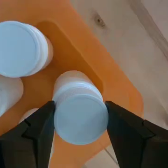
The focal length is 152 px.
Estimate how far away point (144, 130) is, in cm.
6.4
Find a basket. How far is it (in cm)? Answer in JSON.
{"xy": [116, 88], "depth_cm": 17.4}
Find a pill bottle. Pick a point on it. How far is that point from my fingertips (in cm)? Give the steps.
Where the fingertips would meet: pixel (83, 109), depth: about 10.9 cm
Pill bottle: pixel (80, 113), depth: about 9.6 cm
Ahead = object depth - fingertip depth = 9.6 - 10.9 = -1.3 cm
Right of the fingertips: about -0.3 cm
Down from the fingertips: about 0.0 cm
Distance = sqrt(ahead^2 + right^2 + down^2) = sqrt((-1.3)^2 + (-0.3)^2 + 0.0^2) = 1.3 cm
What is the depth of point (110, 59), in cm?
16.8
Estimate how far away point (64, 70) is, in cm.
16.9
